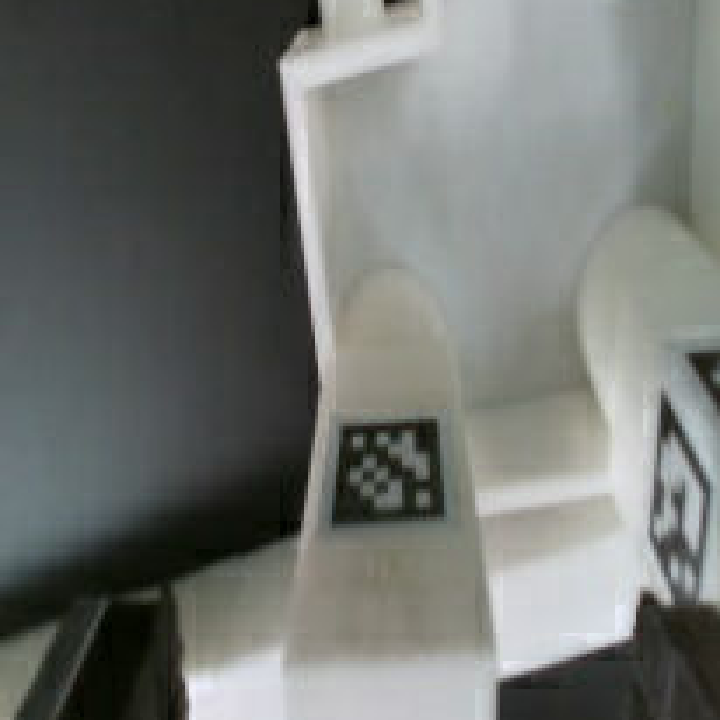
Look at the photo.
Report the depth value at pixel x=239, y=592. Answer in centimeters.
17.8 centimeters
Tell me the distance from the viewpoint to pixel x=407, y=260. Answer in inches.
6.2 inches
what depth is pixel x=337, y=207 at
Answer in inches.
6.1 inches
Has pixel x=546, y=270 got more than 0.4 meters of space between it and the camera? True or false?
False
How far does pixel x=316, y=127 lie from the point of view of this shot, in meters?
0.129 meters
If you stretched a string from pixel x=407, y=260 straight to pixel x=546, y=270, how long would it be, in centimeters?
4.0 centimeters
